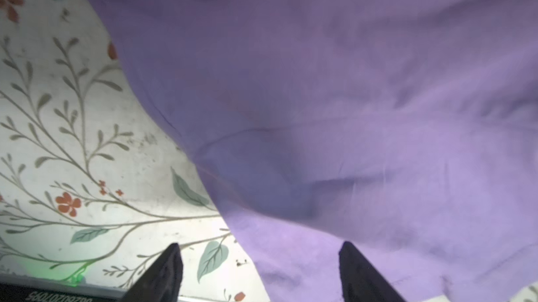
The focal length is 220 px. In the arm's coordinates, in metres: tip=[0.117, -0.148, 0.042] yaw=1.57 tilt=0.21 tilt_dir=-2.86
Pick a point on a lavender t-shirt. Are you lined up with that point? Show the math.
Lavender t-shirt: pixel (354, 70)
Spot straight below the gripper: (260, 208)
Error right in the picture ≈ 0.042 m
Error up in the picture ≈ 0.071 m
Picture right, in the arm's axes = (cos(yaw), sin(yaw)) = (cos(1.57), sin(1.57)) = (0.001, 1.000)
Picture up, in the arm's axes = (-sin(yaw), cos(yaw)) = (-1.000, 0.001)
Move = error right * picture right + error up * picture up = 0.042 * (0.001, 1.000) + 0.071 * (-1.000, 0.001) = (-0.071, 0.042) m
New position = tip + move = (0.117, -0.148) + (-0.071, 0.042) = (0.046, -0.106) m
Length of the move = sqrt((-0.071)^2 + 0.042^2) = 0.082 m
Lined up (within 0.02 m)? 0.082 >= 0.02, so no
